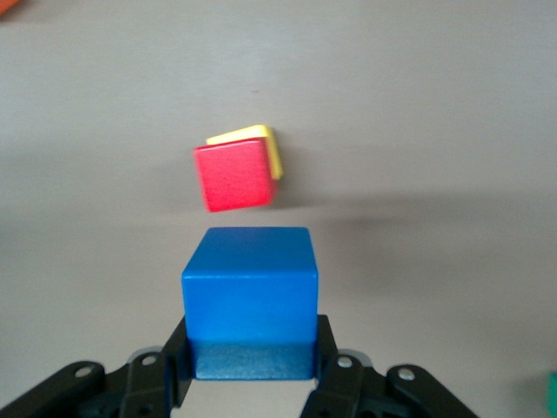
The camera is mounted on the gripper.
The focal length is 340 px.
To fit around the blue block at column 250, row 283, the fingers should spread 52 mm.
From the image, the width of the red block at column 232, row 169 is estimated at 51 mm.
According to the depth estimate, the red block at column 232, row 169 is 236 mm from the camera.
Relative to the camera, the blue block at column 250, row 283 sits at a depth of 129 mm.
